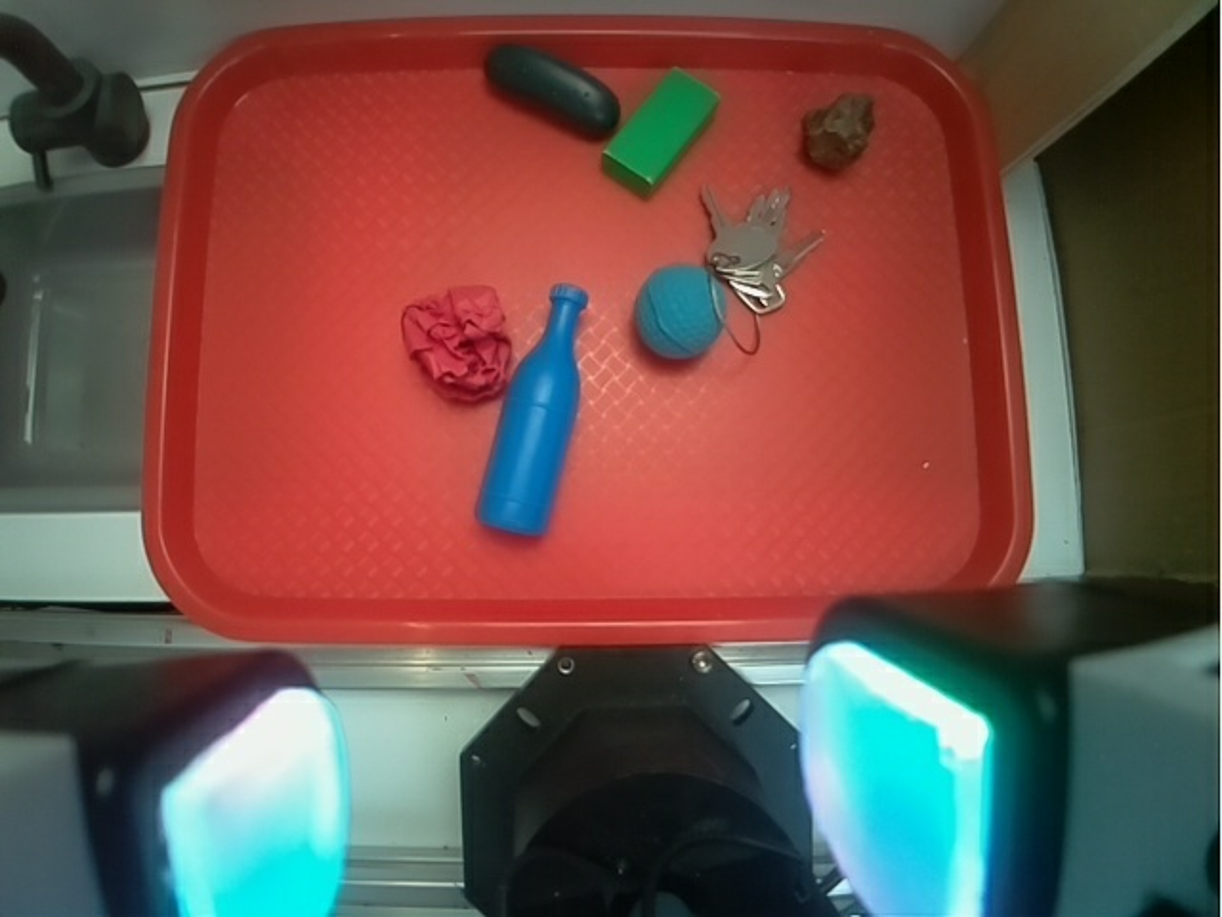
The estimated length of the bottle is 112 mm.
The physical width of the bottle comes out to 32 mm.
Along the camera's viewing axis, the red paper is 270 mm out.
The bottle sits 272 mm from the camera.
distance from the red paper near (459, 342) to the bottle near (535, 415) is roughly 45 mm
